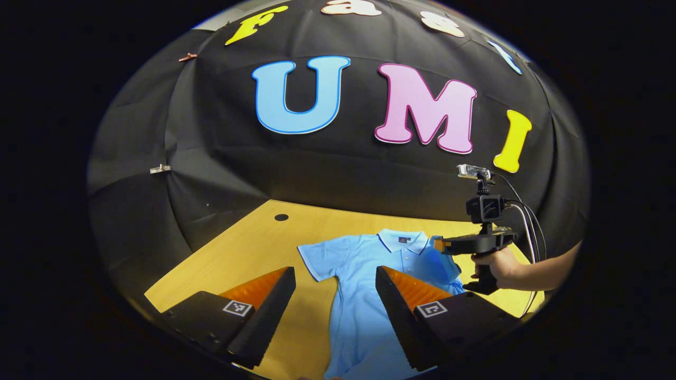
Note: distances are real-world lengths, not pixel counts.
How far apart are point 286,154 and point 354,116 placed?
27.4 cm

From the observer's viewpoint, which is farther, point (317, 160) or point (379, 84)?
point (317, 160)

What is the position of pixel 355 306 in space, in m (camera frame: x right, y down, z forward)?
(0.035, 0.247, 0.256)

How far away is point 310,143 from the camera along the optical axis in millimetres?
525

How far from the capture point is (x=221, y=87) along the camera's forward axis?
1.375 ft

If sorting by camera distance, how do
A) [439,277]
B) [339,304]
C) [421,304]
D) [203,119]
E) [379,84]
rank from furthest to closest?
[203,119], [379,84], [439,277], [339,304], [421,304]

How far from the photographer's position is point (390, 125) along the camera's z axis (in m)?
0.447

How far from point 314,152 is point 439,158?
415 millimetres

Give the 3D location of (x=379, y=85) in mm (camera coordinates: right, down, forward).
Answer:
(128, -365, 392)

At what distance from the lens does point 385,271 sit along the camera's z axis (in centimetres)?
13.3

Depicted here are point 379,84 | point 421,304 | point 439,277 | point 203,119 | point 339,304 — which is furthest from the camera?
point 203,119

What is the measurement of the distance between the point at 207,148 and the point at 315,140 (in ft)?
1.592

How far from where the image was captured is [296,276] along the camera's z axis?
0.331 m

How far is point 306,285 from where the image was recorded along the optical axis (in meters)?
0.309

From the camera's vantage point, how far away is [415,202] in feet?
1.892

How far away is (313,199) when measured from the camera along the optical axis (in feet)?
2.192

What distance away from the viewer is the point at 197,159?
1.707ft

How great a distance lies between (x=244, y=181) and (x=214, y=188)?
0.480ft

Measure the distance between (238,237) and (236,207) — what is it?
283mm

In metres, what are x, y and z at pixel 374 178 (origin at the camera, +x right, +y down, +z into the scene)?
(0.128, -0.058, 0.560)

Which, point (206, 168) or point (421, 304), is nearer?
point (421, 304)

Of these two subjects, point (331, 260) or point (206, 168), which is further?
point (206, 168)

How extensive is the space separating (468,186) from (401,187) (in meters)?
0.273
